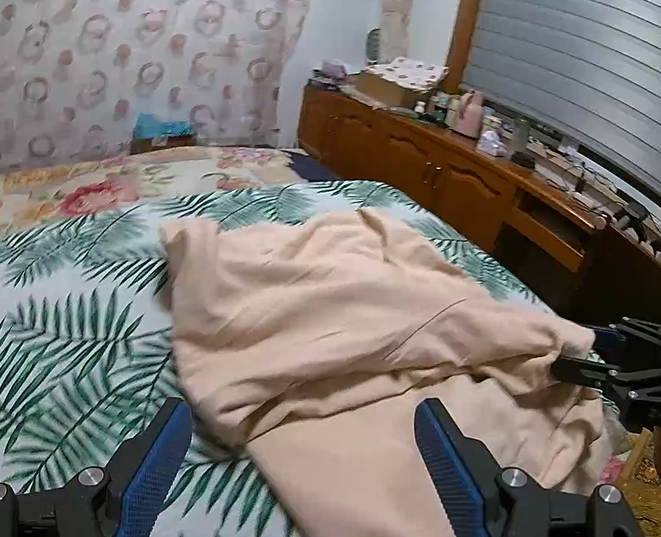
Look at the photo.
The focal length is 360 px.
<question>distance the wooden sideboard at pixel (459,182) and the peach long-sleeved garment at pixel (341,318)
Use inches. Just the number.</question>
<answer>51.4</answer>
<question>Work out how far the wooden sideboard at pixel (459,182) is from the camera's viewpoint. Use inches. Just the number.</question>
<answer>54.0</answer>
<question>Distance of the peach long-sleeved garment at pixel (341,318) from the lens, in inches? Just the number.</question>
<answer>9.1</answer>
<question>Which is nearest the camera out of pixel (129,284) and pixel (203,50)?</question>
<answer>pixel (129,284)</answer>
<question>Find the distance between pixel (333,337) and pixel (203,50). Use inches. Just the number.</question>
<answer>77.5</answer>
<question>Tell me the distance from the camera to pixel (333,337). Use inches. Just the number.</question>
<answer>8.5</answer>
<question>How far off is pixel (253,210) from whoever took this picture, in inches? Just the number.</question>
<answer>15.6</answer>
<question>Compare the depth of pixel (99,138) and pixel (524,316). Which is farther?</question>
<answer>pixel (99,138)</answer>
